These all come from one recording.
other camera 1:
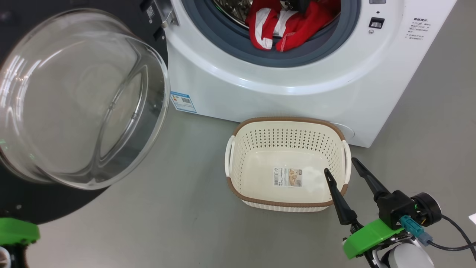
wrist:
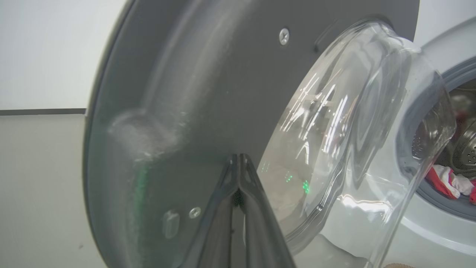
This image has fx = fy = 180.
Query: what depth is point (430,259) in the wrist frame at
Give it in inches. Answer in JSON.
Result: {"answer_in": 15.2}
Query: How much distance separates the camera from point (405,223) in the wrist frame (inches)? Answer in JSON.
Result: {"answer_in": 16.3}
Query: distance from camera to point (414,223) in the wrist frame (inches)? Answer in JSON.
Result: {"answer_in": 15.9}
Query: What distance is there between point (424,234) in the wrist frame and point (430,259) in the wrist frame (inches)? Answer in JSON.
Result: {"answer_in": 2.3}
